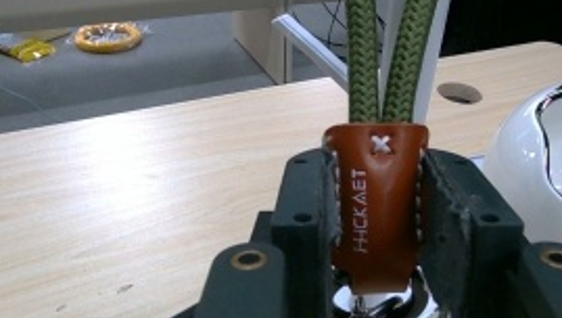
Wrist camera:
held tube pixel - no held tube in this image
pixel of the leather key fob - (375,201)
